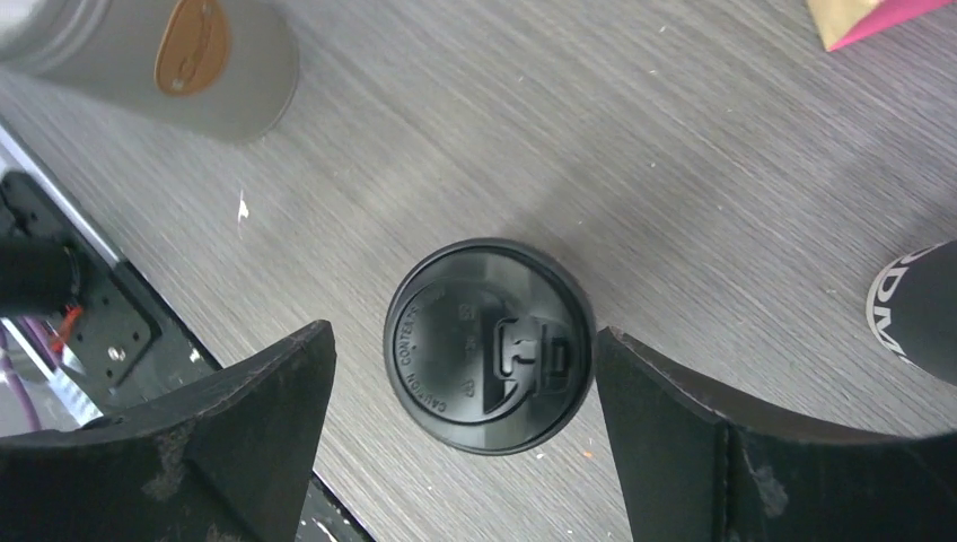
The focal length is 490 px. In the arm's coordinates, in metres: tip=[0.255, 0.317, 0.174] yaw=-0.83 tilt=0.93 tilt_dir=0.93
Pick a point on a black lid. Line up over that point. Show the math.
Black lid: pixel (490, 321)
Going straight down, the gripper lands at: (489, 327)
Gap right in the image ≈ 0.000 m
Gap up in the image ≈ 0.003 m
Image right, in the arm's axes = (cos(yaw), sin(yaw)) = (cos(-0.83), sin(-0.83)) = (0.675, -0.738)
Image up, in the arm's axes = (-sin(yaw), cos(yaw)) = (0.738, 0.675)
Move = gap right × image right + gap up × image up = 0.000 × (0.675, -0.738) + 0.003 × (0.738, 0.675) = (0.002, 0.002) m
Target = tip + move = (0.255, 0.317) + (0.002, 0.002) = (0.257, 0.319) m
Length of the move = √(0.002² + 0.002²) = 0.003 m
Lined up to begin with (within 0.02 m)? 0.003 < 0.02, so yes
